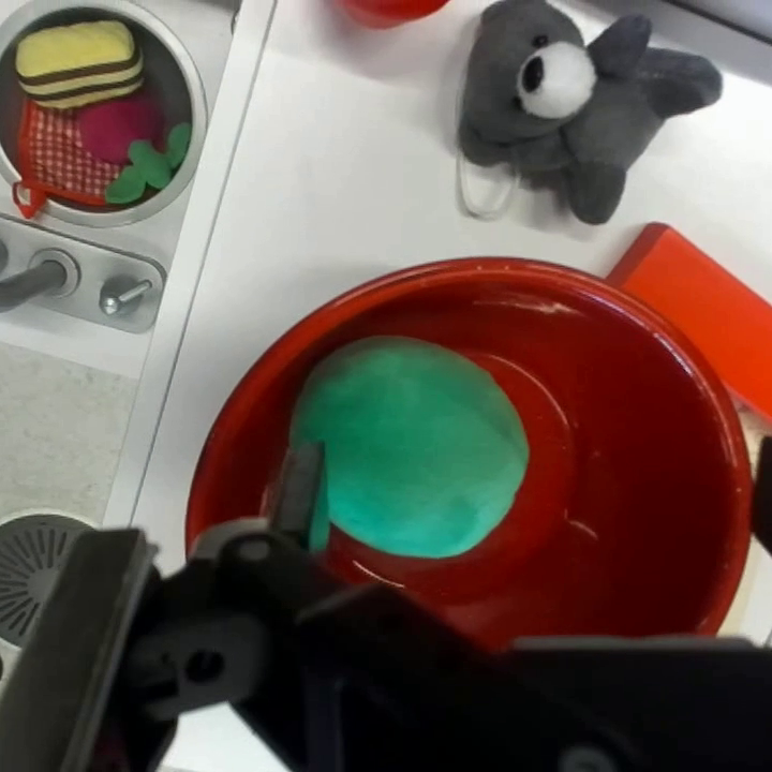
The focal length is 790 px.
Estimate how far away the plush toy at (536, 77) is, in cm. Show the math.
True size ≈ 5.6 cm
Edges: (474, 44), (651, 139)
Size in pixels = √((651 - 474)² + (139 - 44)²) = 201 px
Distance = focal length × true size / size in pixels = 790 × 5.6 / 201 = 22.0 cm
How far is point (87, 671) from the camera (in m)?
0.09
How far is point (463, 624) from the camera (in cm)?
26.8
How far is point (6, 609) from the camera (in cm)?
112.1
